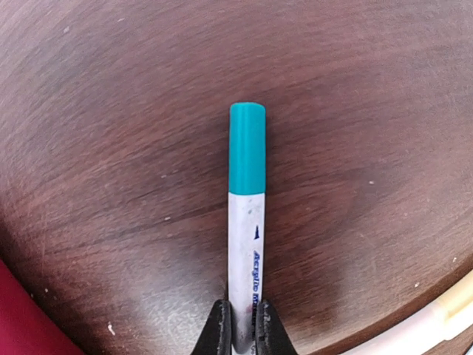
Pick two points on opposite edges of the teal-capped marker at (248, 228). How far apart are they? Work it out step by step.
True span ≈ 1.2 cm
Edges: (228, 228), (263, 228)
Span in the image = 263 - 228 = 35 px
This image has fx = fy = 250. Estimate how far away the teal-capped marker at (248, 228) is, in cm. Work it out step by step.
Distance from the camera = focal length · true span / span in the image = 250 · 1.2 / 35 = 8.6 cm
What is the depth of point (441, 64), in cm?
7.9
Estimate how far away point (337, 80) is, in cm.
8.6
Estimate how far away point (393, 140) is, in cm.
8.5
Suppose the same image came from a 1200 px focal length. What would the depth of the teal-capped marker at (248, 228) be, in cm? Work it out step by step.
Distance from the camera = focal length · true span / span in the image = 1200 · 1.2 / 35 = 41.1 cm
